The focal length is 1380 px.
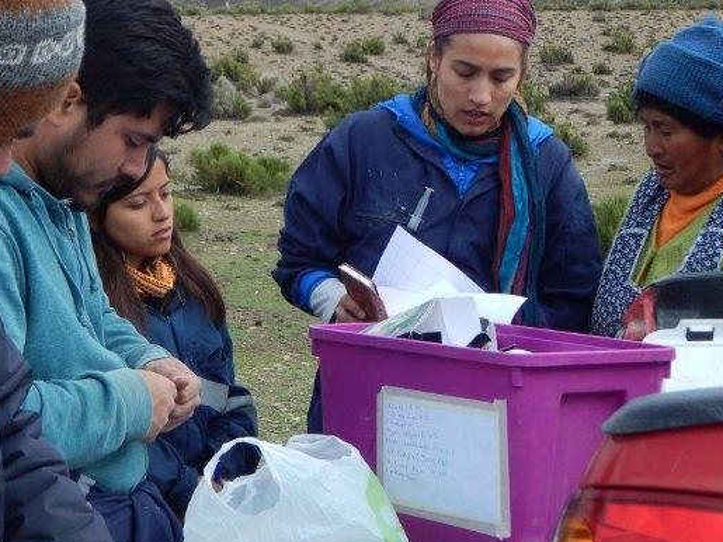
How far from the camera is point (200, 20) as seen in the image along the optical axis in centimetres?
4169

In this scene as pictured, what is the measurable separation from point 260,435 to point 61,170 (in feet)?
10.7

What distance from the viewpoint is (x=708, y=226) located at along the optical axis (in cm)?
345

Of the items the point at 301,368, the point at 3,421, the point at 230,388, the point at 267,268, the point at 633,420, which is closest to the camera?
the point at 633,420

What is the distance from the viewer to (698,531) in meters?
1.33

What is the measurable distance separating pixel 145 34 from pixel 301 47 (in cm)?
3355

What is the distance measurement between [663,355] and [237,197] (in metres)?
11.2

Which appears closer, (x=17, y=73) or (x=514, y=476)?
(x=17, y=73)

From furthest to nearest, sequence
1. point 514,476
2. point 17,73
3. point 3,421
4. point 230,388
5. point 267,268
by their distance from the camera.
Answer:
point 267,268 → point 230,388 → point 514,476 → point 3,421 → point 17,73

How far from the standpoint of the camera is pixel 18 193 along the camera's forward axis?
2.71 metres

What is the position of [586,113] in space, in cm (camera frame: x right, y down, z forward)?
(361, -254, 2228)

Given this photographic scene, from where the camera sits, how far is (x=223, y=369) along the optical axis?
11.8 ft

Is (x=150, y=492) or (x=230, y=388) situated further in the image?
(x=230, y=388)

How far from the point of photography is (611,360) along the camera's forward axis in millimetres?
2562

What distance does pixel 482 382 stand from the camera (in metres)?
2.59

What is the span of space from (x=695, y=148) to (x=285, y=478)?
1.50 m

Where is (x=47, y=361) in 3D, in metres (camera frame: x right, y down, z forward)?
(-0.62, 0.18, 2.67)

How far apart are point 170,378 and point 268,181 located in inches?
432

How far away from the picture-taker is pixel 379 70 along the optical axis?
3156 centimetres

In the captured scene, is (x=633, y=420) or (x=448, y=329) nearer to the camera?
(x=633, y=420)

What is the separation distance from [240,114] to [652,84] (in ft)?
59.5

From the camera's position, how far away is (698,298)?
2.96 metres

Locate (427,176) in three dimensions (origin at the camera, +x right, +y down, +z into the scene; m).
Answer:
(0.18, -0.25, 3.71)
